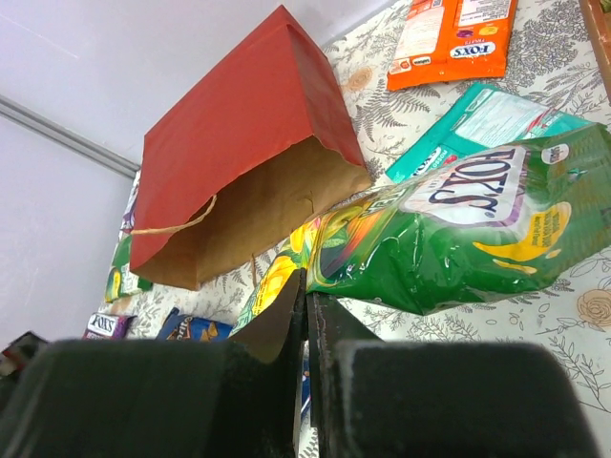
1. is point (125, 176) further away than 200 cm from cam
Return a boolean.
False
2. is point (348, 234) further away than 23 cm from cam
Return a boolean.
False
3. is the green packet @ (458, 239) further away than 20 cm from cam
Return a boolean.
False
4. is point (391, 229) further away than 6 cm from cam
Return a boolean.
True
5. is point (481, 226) further away than 20 cm from cam
Return a boolean.
False
6. is point (310, 123) further away than 10 cm from cam
Return a boolean.
True
7. what is distance of point (504, 421) to the camera
(in cm)
About 3.0 cm.
